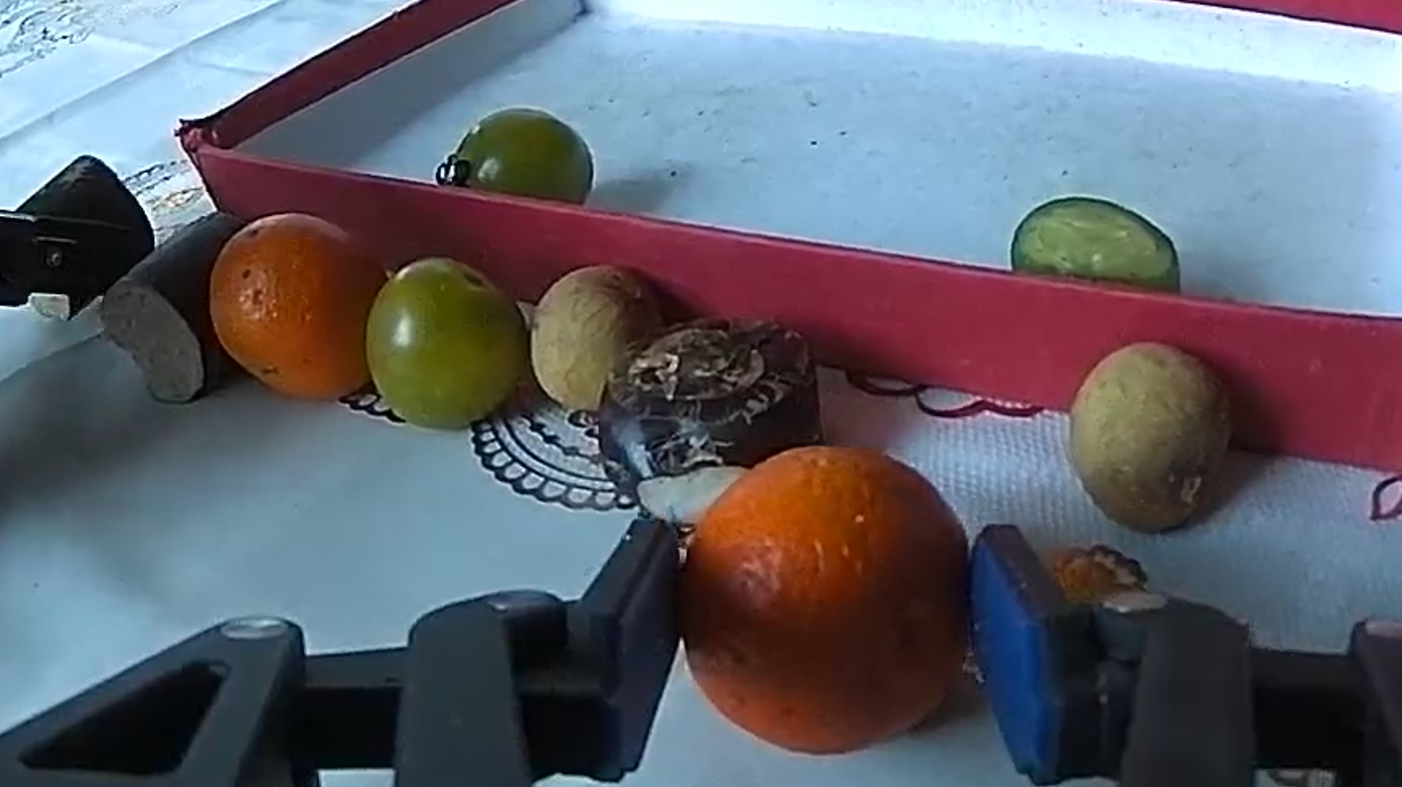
<question>If you numbered the orange @ (823,618) and the green tomato @ (522,156) from left to right, which would get number 1: the green tomato @ (522,156) or the orange @ (823,618)?
[1] the green tomato
[2] the orange</question>
<answer>[1] the green tomato</answer>
<question>If the camera were pointing due south, would the green tomato @ (522,156) be east or west of the orange @ (823,618)?
[1] west
[2] east</question>
<answer>[2] east</answer>
<question>Rejecting the object shown lower in the frame, which of the green tomato @ (522,156) or the orange @ (823,618) would be chosen?
[1] the green tomato
[2] the orange</question>
<answer>[1] the green tomato</answer>
